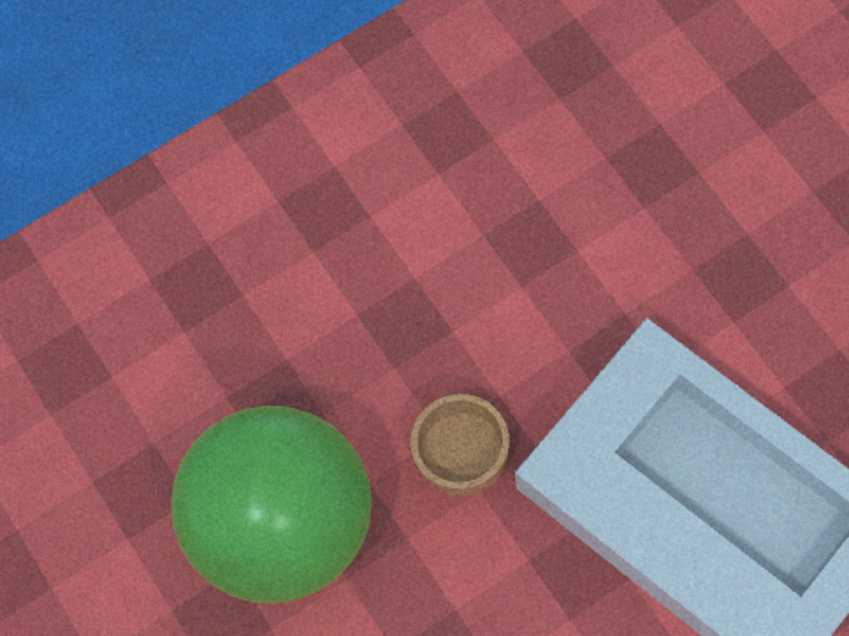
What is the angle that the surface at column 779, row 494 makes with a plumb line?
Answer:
90 deg.
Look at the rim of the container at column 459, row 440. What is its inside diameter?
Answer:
3.0 cm.
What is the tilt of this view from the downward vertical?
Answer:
22 deg.
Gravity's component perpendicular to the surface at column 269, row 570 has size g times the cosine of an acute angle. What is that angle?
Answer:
55 deg.
